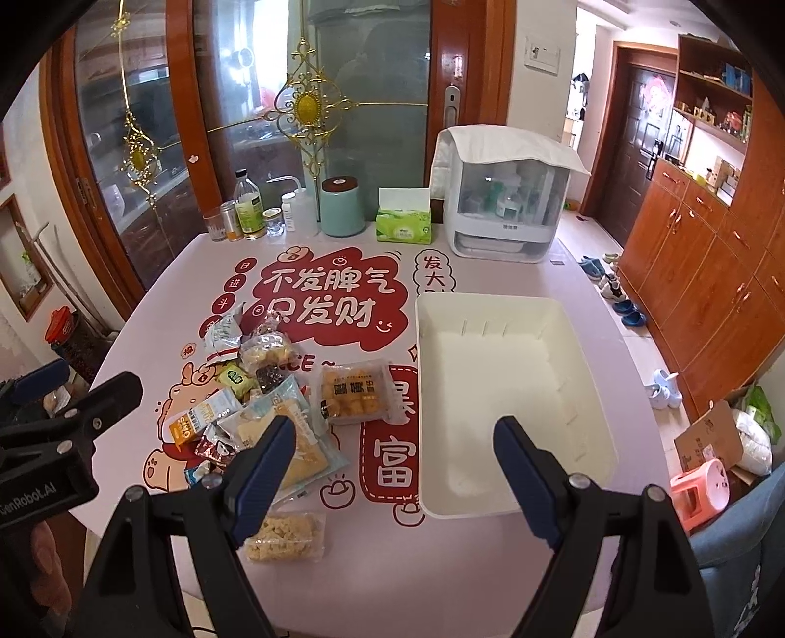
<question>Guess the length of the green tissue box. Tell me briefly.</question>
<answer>The longest visible dimension of the green tissue box is 0.127 m.</answer>
